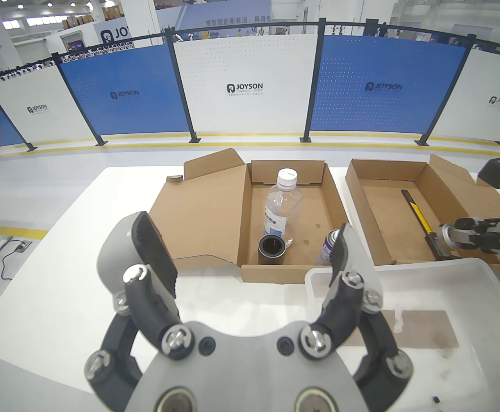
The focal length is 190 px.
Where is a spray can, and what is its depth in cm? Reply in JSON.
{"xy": [323, 259], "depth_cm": 34.0}
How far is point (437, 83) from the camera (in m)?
1.721
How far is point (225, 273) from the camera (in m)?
0.383
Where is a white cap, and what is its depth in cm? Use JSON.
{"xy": [287, 176], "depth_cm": 28.7}
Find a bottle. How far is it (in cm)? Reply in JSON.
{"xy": [283, 202], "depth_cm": 31.2}
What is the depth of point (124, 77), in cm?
205.3
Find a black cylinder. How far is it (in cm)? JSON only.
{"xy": [271, 245], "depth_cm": 35.0}
